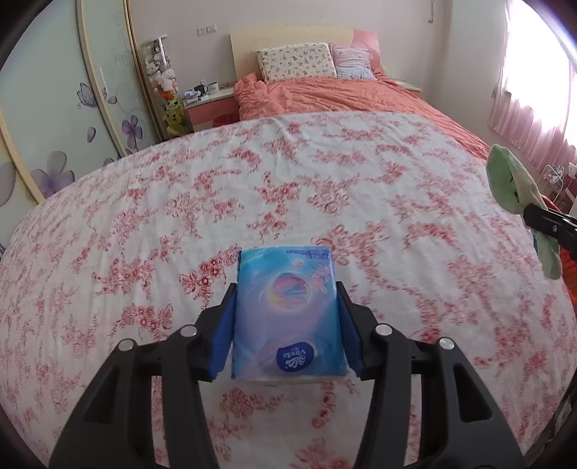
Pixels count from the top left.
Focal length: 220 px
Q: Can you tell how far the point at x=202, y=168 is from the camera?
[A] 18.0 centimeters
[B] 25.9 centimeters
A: B
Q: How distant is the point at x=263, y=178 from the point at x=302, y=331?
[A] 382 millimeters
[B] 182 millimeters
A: B
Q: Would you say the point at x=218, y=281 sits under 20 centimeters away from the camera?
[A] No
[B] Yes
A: B
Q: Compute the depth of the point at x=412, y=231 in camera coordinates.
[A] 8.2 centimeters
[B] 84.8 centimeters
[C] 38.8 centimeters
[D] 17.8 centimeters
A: D
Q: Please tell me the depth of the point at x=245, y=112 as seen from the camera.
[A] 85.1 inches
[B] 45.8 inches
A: B
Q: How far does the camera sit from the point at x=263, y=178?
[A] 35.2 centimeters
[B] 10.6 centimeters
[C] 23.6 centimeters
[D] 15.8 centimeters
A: C
